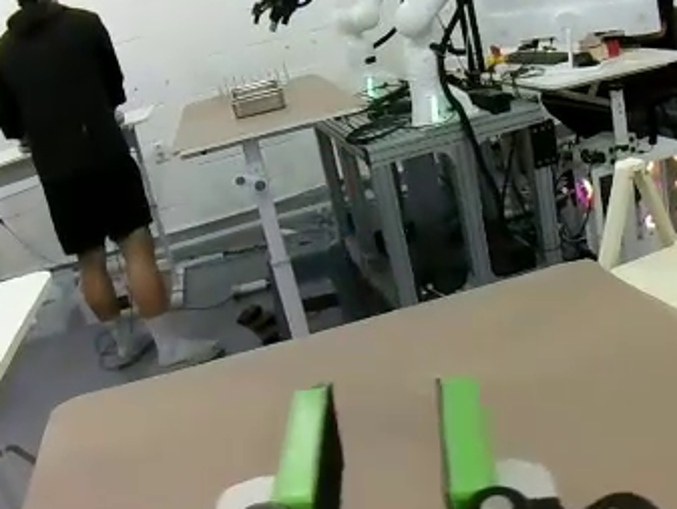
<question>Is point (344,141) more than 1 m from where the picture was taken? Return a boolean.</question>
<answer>True</answer>
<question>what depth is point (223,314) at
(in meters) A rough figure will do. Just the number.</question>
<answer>3.2</answer>
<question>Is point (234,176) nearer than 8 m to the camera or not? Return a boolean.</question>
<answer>True</answer>
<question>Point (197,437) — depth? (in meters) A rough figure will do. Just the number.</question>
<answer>0.6</answer>
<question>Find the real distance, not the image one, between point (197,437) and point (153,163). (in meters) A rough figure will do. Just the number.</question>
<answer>3.5</answer>
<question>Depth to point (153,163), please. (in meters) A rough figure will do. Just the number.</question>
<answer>4.0</answer>
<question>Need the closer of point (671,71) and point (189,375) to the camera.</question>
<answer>point (189,375)</answer>
